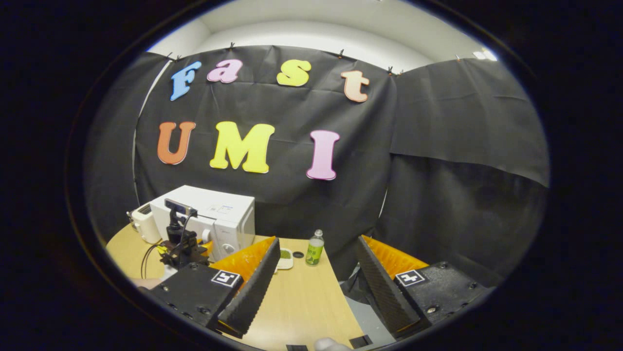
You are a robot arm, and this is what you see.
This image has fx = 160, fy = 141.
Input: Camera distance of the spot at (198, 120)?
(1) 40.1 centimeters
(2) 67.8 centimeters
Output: (2) 67.8 centimeters
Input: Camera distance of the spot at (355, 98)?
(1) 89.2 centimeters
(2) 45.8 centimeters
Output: (1) 89.2 centimeters
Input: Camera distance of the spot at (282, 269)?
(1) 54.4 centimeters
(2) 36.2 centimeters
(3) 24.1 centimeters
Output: (1) 54.4 centimeters
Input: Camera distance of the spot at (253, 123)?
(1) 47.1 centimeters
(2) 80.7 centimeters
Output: (2) 80.7 centimeters
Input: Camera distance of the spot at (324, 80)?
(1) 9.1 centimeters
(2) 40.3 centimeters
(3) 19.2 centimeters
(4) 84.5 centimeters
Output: (4) 84.5 centimeters
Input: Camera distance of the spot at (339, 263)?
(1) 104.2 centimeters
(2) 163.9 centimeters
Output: (1) 104.2 centimeters
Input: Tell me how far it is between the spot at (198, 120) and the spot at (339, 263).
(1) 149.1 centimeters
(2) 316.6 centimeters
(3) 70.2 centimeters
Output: (1) 149.1 centimeters
